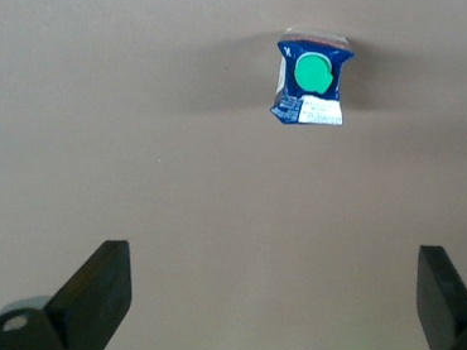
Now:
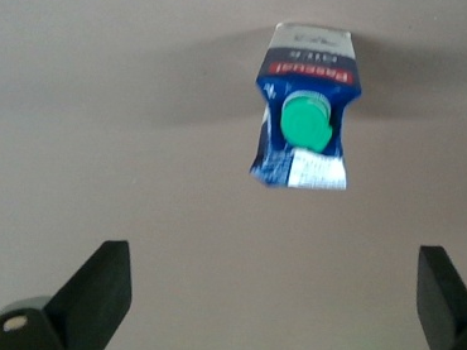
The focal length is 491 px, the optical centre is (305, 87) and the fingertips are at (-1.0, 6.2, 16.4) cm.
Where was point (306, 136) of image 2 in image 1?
[313, 83]
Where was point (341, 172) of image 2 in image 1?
[338, 112]
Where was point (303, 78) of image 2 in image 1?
[312, 44]
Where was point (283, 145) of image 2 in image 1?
[295, 93]
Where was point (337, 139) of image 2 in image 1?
[336, 86]
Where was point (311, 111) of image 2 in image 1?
[317, 64]
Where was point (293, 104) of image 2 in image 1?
[304, 59]
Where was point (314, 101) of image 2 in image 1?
[320, 58]
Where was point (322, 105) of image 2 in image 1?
[325, 61]
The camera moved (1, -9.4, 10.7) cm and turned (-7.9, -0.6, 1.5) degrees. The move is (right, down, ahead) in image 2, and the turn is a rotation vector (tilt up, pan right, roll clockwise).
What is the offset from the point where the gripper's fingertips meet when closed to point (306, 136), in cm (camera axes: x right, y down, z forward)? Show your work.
In image 1: (313, 83)
Lens distortion: small
With the camera's turn undone = (313, 83) rotated by (7.9, 0.6, -1.5) degrees = (317, 15)
Parallax in y = 15 - 136 = -121 px
Pixels from centre = 15 - 87 = -72 px
Depth = (focal length · move down - pixels from centre · move ahead) / parallax = (491 · (-9.4) - (-72) · 10.7) / (-121) = (-4615.4 - (-770.4)) / (-121) = -3845 / (-121) = 31.8 cm
Right of the camera = (x - centre x) · depth / focal length = (306 - 305) · 31.8 / 491 = 0.1 cm
Down from the camera = (y - centre y) · depth / focal length = (136 - 87) · 31.8 / 491 = 3.2 cm
Offset = (right, down, depth) - fingertips = (0.1, 3.2, 31.8) - (-1.0, 6.2, 16.4) = (1.1, -3.0, 15.4) cm
Would closing now pinch that exact spot? no
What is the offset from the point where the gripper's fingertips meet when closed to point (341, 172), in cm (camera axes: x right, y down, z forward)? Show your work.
In image 1: (338, 112)
Lens distortion: small
With the camera's turn undone = (338, 112) rotated by (7.9, 0.6, -1.5) degrees = (343, 43)
Parallax in y = 43 - 172 = -129 px
Pixels from centre = 43 - 87 = -44 px
Depth = (focal length · move down - pixels from centre · move ahead) / parallax = (491 · (-9.4) - (-44) · 10.7) / (-129) = (-4615.4 - (-470.8)) / (-129) = -4144.6 / (-129) = 32.1 cm
Right of the camera = (x - centre x) · depth / focal length = (341 - 305) · 32.1 / 491 = 2.4 cm
Down from the camera = (y - centre y) · depth / focal length = (172 - 87) · 32.1 / 491 = 5.6 cm
Offset = (right, down, depth) - fingertips = (2.4, 5.6, 32.1) - (-1.0, 6.2, 16.4) = (3.4, -0.6, 15.7) cm
Would closing now pinch that exact spot? no
